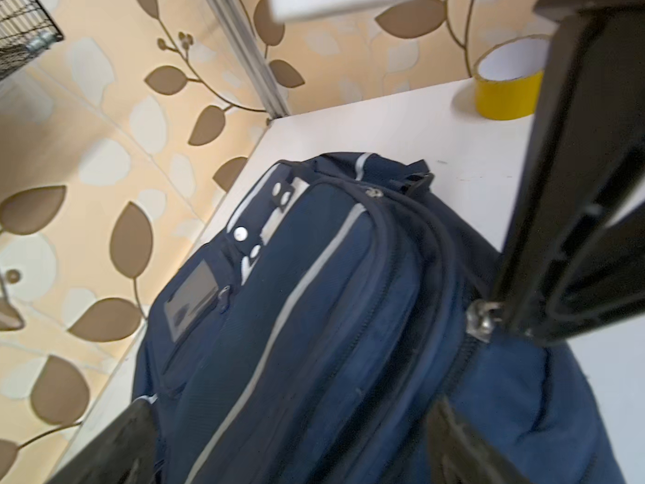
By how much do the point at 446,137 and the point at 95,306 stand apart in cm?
56.0

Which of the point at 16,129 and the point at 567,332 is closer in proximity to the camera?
the point at 567,332

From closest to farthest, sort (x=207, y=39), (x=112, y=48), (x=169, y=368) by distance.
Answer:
(x=169, y=368), (x=112, y=48), (x=207, y=39)

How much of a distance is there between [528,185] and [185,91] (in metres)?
0.609

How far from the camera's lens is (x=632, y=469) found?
211 mm

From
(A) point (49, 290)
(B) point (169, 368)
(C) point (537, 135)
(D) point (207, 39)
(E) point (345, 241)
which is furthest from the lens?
(D) point (207, 39)

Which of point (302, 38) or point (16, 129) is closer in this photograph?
point (16, 129)

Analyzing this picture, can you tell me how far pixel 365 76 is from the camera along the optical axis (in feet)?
2.030

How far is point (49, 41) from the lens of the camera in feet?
0.814

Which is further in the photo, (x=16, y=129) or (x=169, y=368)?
(x=16, y=129)

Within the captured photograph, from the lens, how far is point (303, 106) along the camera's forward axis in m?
0.726

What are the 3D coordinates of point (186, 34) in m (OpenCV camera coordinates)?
(-0.250, -0.355, 0.541)

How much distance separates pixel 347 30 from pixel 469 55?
21.2cm

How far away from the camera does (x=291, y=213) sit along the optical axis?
274 mm

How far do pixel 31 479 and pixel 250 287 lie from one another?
442 mm

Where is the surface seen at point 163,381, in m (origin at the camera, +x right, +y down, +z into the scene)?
(-0.170, 0.139, 0.316)

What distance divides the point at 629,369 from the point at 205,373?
309 millimetres

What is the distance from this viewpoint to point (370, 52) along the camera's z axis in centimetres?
58.1

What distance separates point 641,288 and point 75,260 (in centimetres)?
54.7

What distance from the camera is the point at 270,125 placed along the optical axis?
2.294 feet

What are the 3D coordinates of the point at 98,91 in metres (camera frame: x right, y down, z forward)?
(-0.333, -0.209, 0.428)

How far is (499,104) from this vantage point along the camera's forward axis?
40.6 centimetres

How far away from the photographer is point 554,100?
72mm
